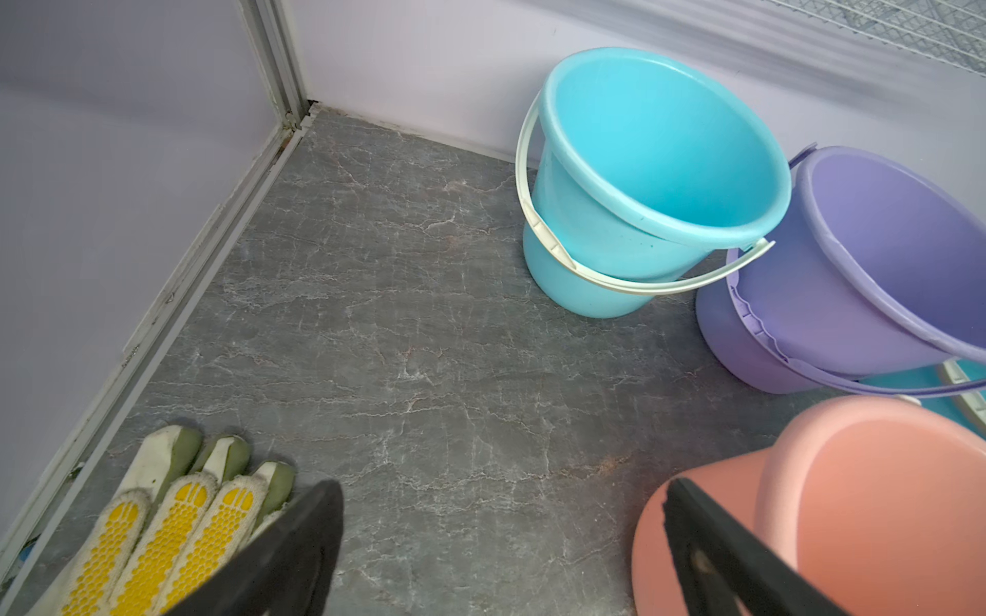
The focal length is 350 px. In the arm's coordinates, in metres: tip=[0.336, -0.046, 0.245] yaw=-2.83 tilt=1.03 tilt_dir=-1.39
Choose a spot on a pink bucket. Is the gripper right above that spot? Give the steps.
Pink bucket: at (880, 507)
Going straight down, the gripper lands at: (440, 519)
Offset right in the image ≈ 0.274 m
Offset up in the image ≈ 0.001 m
Image right, in the arm's axes = (cos(yaw), sin(yaw)) = (cos(-2.83), sin(-2.83)) = (-0.952, -0.307)
Image up, in the arm's axes = (-sin(yaw), cos(yaw)) = (0.307, -0.952)
Move = offset right * image right + offset up * image up = 0.274 * (-0.952, -0.307) + 0.001 * (0.307, -0.952) = (-0.261, -0.085) m
Target = tip + move = (0.336, -0.046) + (-0.261, -0.085) = (0.075, -0.131) m
Length of the move = sqrt((-0.261)^2 + (-0.085)^2) = 0.274 m
Lined up (within 0.02 m)? 0.274 >= 0.02, so no
